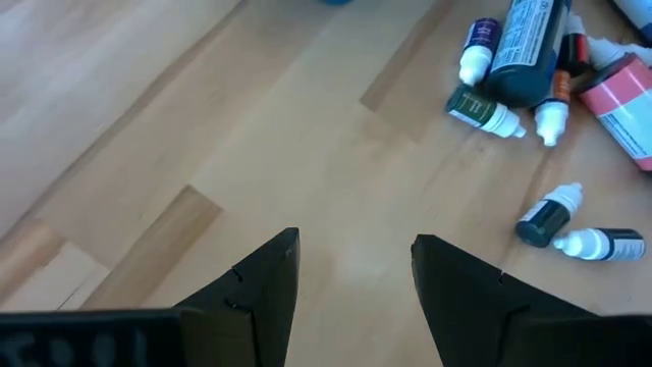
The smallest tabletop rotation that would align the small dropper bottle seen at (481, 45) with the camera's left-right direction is 67°.
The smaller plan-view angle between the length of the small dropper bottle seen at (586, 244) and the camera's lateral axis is 0°.
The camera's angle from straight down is 17°.
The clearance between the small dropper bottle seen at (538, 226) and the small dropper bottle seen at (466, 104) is 36 mm.
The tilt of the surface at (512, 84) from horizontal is 77°.
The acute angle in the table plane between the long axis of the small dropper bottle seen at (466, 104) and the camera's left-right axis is 31°.
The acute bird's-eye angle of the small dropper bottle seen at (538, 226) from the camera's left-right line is 45°.
